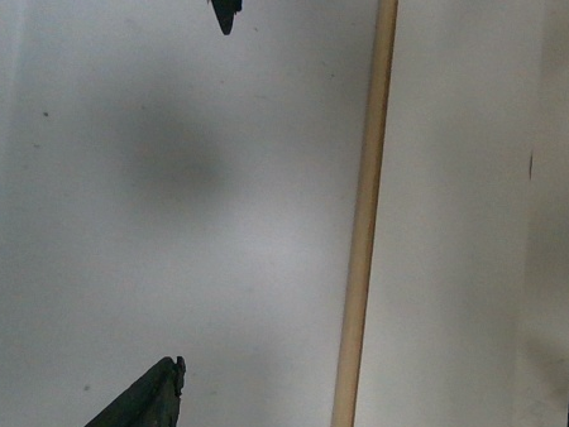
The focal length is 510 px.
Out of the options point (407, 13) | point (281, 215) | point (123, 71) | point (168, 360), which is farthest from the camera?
point (407, 13)

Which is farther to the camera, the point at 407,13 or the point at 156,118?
the point at 407,13

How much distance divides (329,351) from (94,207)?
132 millimetres

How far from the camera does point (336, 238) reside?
10.34 inches

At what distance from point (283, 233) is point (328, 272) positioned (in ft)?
0.106

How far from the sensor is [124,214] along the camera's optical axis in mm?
214

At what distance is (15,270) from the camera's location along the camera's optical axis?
195 mm

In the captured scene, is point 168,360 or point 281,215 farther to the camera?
point 281,215

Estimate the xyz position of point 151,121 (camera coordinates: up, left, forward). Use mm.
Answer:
(39, 56, 222)

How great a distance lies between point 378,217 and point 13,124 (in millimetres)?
172

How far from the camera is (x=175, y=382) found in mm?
101

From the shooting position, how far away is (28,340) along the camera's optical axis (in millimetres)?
195

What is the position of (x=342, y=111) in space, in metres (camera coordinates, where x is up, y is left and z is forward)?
(0.054, -0.031, 0.269)

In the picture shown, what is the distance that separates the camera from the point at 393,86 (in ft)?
0.914

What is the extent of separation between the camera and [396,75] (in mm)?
278

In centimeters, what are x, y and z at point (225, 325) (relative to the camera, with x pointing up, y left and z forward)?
(-5.2, 2.7, 23.1)

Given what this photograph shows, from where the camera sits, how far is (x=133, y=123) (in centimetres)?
21.8

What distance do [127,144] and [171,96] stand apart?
0.029 metres

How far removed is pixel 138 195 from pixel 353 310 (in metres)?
0.123

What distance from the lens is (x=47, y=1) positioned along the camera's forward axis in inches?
8.10

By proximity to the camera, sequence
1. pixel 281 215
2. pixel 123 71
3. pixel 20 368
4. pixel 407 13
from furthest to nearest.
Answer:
pixel 407 13 → pixel 281 215 → pixel 123 71 → pixel 20 368

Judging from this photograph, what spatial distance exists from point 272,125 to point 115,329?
11.7 centimetres

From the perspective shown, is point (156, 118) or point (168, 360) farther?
point (156, 118)
